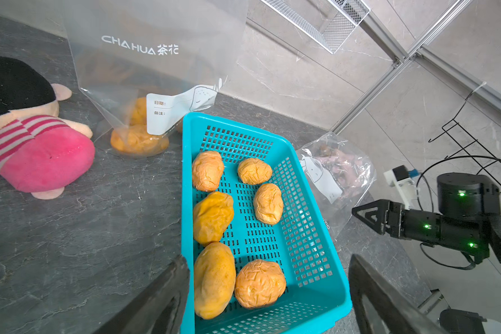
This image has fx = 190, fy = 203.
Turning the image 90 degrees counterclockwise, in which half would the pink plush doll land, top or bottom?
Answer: bottom
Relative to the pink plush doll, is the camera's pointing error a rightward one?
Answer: yes
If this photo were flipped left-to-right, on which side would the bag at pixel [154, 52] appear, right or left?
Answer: right
